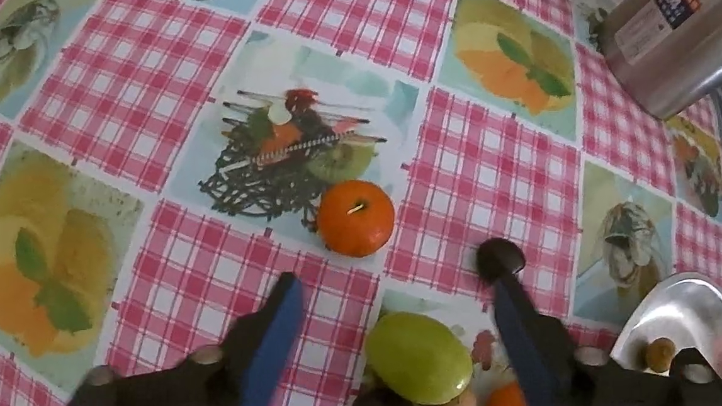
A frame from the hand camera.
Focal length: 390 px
<question>i wonder if the small orange located at <354, 221> is wider than 50 mm
Write 1 for yes and 0 for no.</question>
<answer>0</answer>
<question>how far the small orange located at <354, 221> from the green fruit located at <413, 352>
(Unit: mm) No need to be exact.</question>
<answer>63 mm</answer>
